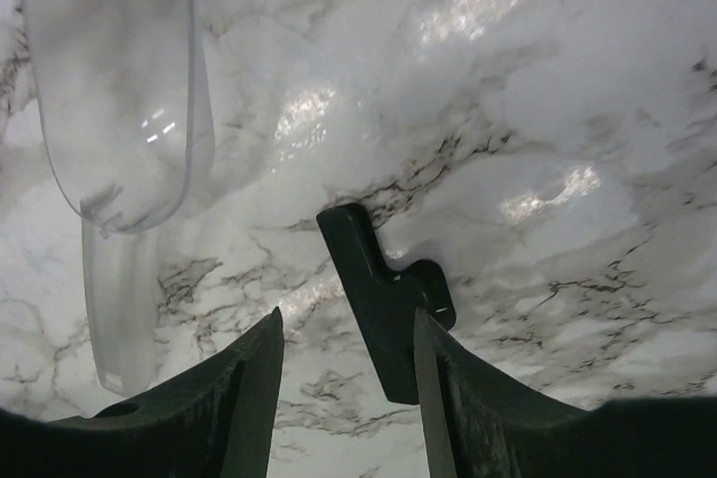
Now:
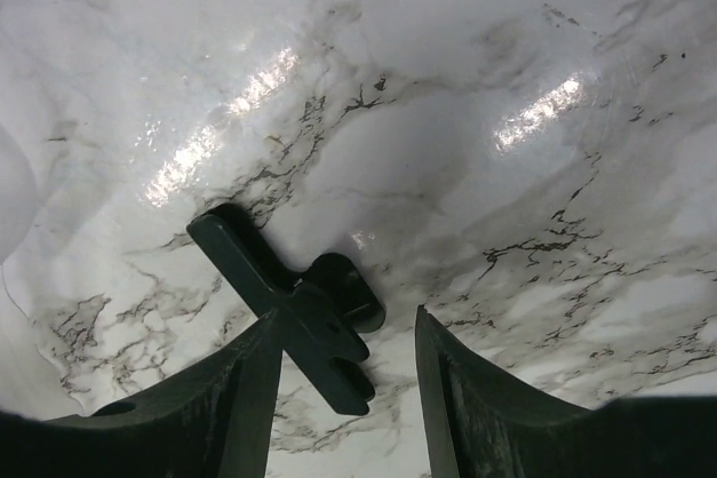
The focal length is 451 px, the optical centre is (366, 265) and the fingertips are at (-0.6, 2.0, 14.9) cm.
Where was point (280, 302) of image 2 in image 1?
[377, 293]
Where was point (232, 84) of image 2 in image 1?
[392, 113]
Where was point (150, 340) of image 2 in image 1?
[242, 306]
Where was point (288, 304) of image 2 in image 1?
[383, 296]
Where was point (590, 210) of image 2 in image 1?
[640, 265]
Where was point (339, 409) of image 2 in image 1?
[392, 398]
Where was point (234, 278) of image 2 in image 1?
[342, 265]
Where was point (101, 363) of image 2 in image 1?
[189, 318]
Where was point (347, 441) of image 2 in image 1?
[385, 431]
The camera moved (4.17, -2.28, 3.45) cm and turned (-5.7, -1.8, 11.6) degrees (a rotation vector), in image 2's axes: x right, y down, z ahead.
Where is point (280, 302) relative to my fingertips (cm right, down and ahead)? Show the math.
Match in image 1: (377, 293)
Lens distortion: small
Corrected for the turn = (377, 293) rotated by (5.7, 1.8, -11.6) degrees = (392, 244)
Disparity in x = 392 − 280 = 112 px
Pixels from centre = 392 − 366 = 26 px
Depth = (focal length × move right − pixels from centre × move ahead) ÷ disparity = (451 × 4.17 − 26 × 3.45) ÷ 112 = (1880.67 − 89.7) ÷ 112 = 1790.97 ÷ 112 = 16.0 cm
Right of the camera = (x − centre x) × depth ÷ focal length = (280 − 366) × 16.0 ÷ 451 = -3.1 cm
Down from the camera = (y − centre y) × depth ÷ focal length = (302 − 265) × 16.0 ÷ 451 = 1.3 cm
From the fingertips = (right, down, depth) − fingertips = (-3.1, 1.3, 16.0) − (-0.6, 2.0, 14.9) = (-2.5, -0.7, 1.1) cm
If I closed now, would that point be between the fingertips? maybe
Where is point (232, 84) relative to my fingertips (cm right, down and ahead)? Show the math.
Match in image 1: (392, 113)
Lens distortion: small
Corrected for the turn = (392, 113) rotated by (5.7, 1.8, -11.6) degrees = (370, 57)
Disparity in x = 370 − 232 = 138 px
Pixels from centre = 370 − 366 = 4 px
Depth = (focal length × move right − pixels from centre × move ahead) ÷ disparity = (451 × 4.17 − 4 × 3.45) ÷ 138 = (1880.67 − 13.8) ÷ 138 = 1866.87 ÷ 138 = 13.5 cm
Right of the camera = (x − centre x) × depth ÷ focal length = (232 − 366) × 13.5 ÷ 451 = -4.0 cm
Down from the camera = (y − centre y) × depth ÷ focal length = (84 − 265) × 13.5 ÷ 451 = -5.4 cm
From the fingertips = (right, down, depth) − fingertips = (-4.0, -5.4, 13.5) − (-0.6, 2.0, 14.9) = (-3.4, -7.4, -1.4) cm
If I closed now, would that point be between the fingertips? no
